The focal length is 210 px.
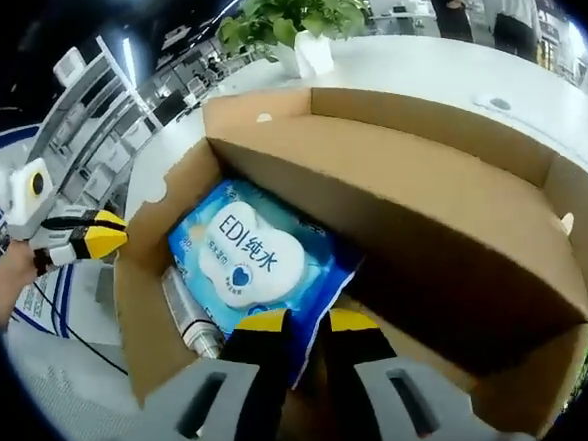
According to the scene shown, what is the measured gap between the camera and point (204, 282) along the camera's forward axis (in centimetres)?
16.5

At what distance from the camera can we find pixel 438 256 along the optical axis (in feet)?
0.207

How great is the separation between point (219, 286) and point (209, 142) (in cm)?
13.8

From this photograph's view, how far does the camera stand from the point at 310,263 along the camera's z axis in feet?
0.444

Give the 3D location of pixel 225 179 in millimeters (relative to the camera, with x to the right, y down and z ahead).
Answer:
(-74, -44, 215)

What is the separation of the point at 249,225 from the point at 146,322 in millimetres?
121

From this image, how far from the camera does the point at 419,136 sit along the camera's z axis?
167mm

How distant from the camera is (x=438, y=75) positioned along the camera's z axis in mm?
255

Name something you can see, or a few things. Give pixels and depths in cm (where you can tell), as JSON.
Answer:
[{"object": "slim bottle", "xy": [188, 318], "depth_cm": 14.5}, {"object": "pack", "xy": [252, 257], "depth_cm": 15.5}, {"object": "plant", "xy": [296, 16]}, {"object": "box", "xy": [142, 310], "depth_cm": 12.8}]

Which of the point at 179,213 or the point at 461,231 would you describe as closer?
the point at 461,231

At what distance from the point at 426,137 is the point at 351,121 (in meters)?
0.086

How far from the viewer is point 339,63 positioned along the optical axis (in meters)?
0.454

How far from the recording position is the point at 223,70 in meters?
4.529

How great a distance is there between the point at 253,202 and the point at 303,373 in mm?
145

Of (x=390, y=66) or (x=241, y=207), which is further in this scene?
(x=390, y=66)

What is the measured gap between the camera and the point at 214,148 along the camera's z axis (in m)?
0.192

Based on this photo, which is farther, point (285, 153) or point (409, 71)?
point (409, 71)

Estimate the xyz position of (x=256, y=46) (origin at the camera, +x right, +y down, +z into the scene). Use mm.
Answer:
(-105, -451, 404)
